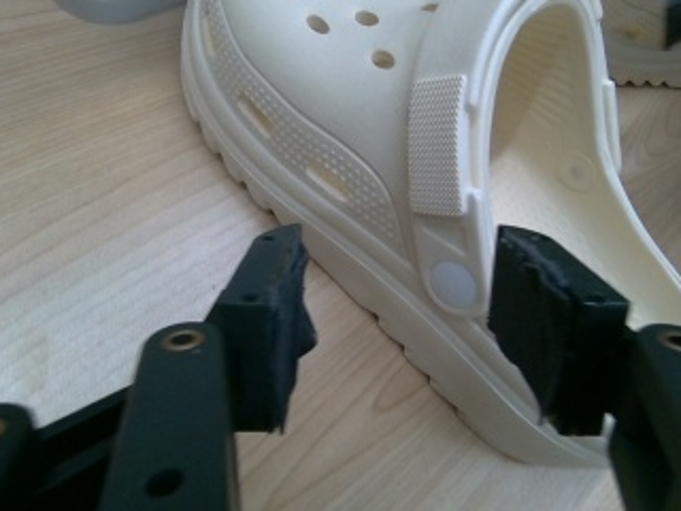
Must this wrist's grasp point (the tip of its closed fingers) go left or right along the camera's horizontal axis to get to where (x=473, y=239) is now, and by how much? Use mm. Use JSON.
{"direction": "right", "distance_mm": 23}

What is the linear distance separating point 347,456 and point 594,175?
13.5cm

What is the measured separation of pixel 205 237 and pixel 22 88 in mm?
93

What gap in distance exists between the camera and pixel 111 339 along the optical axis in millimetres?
157

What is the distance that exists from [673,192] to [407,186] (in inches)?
8.65

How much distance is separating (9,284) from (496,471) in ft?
0.613

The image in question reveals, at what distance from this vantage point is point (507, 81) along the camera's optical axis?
174 mm

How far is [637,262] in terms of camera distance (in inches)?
6.58

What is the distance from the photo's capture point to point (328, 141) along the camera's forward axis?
0.486ft

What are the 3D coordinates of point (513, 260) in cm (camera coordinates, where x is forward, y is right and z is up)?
(9.3, 3.5, -0.1)

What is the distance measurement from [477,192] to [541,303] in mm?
45

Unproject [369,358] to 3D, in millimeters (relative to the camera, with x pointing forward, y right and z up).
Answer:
(179, 11, -40)

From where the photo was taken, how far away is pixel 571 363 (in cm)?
7.5

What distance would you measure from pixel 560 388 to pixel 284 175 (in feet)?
0.385

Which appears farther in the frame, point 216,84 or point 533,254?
point 216,84

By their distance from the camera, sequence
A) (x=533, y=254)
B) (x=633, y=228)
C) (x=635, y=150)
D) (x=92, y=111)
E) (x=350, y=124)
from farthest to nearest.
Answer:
(x=635, y=150), (x=92, y=111), (x=633, y=228), (x=350, y=124), (x=533, y=254)

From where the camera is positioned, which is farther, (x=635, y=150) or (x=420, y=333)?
(x=635, y=150)

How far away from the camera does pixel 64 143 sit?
179mm

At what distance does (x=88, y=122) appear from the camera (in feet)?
0.605

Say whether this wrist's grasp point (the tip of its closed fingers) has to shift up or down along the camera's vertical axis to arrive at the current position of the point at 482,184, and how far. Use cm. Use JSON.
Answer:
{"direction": "up", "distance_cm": 2.1}

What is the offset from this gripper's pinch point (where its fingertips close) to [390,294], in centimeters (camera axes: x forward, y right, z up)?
(5.2, 0.5, -1.2)

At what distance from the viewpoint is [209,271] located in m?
0.175

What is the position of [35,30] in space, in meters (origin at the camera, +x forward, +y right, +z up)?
(0.194, -0.126, 0.093)

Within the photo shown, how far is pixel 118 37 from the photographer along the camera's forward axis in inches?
8.00

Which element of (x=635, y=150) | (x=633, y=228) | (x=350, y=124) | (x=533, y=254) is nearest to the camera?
(x=533, y=254)

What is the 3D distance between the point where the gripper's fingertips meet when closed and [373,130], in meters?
0.049

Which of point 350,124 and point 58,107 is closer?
point 350,124
